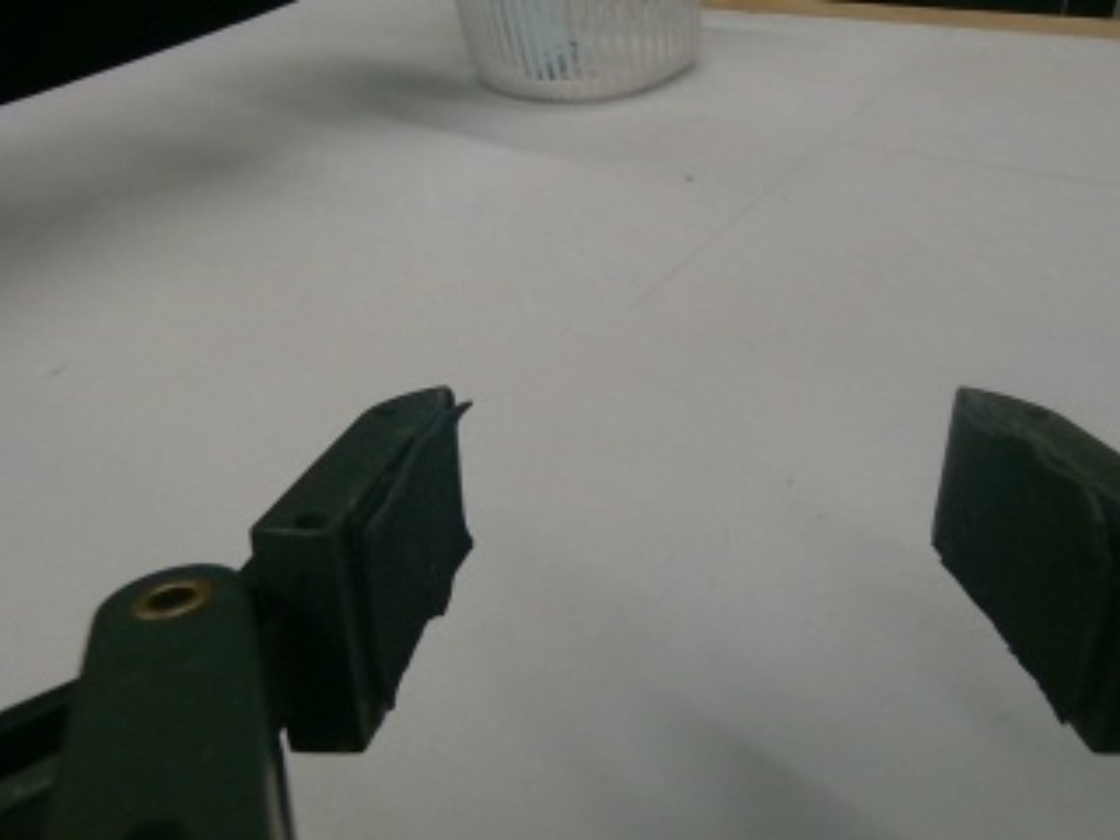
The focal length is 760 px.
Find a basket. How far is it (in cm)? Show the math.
Position in the image: (579, 47)
Opposite edges: (470, 50), (698, 50)
Span in pixels = 698 - 470 = 228 px
Physical span ≈ 11.5 cm
Depth = focal length * physical span / span in pixels = 760 * 11.5 / 228 = 38.3 cm
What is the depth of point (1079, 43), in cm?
35.6
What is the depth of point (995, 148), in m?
0.288
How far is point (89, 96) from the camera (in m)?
0.479
